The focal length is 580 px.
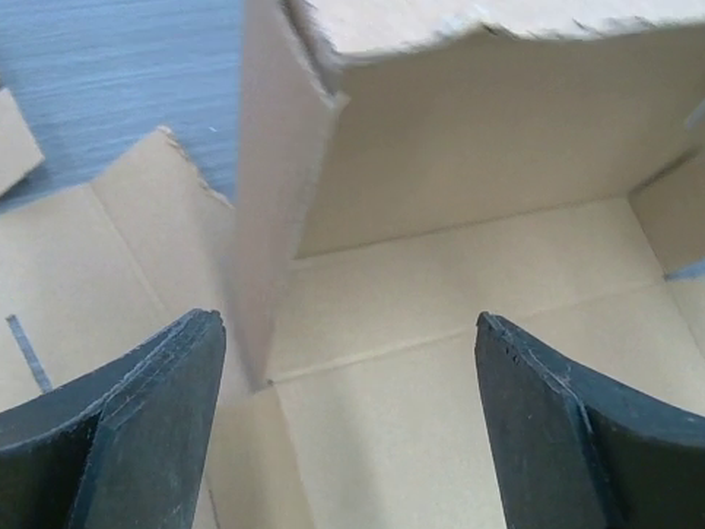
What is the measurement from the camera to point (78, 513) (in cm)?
7.4

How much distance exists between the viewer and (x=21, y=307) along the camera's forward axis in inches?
11.46

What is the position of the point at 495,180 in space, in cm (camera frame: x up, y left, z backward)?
(4.5, -7.7, -30.8)

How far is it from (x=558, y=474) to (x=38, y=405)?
83 millimetres

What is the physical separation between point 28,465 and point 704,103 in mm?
324

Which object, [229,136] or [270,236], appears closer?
[270,236]

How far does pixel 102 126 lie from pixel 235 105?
8.4 cm

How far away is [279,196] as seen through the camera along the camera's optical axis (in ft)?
0.54

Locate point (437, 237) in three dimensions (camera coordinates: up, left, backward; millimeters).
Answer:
(17, -53, -359)

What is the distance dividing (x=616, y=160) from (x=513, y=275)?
90 millimetres

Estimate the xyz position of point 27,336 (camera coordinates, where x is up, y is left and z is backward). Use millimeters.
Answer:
(-36, 161, -285)

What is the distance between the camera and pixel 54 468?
0.07 m

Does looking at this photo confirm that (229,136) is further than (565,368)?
Yes

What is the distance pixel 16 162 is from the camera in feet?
1.02

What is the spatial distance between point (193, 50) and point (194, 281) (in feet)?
0.60

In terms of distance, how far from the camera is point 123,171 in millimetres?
325

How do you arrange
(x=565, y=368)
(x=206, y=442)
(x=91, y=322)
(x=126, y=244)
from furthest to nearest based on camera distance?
1. (x=126, y=244)
2. (x=91, y=322)
3. (x=206, y=442)
4. (x=565, y=368)

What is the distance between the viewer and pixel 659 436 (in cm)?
7.2

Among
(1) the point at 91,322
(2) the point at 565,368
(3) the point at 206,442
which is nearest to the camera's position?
(2) the point at 565,368

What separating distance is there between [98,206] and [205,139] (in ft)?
0.26

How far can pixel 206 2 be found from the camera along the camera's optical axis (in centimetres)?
42.6

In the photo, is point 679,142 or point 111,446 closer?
point 111,446

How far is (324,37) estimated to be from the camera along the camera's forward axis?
0.12 metres
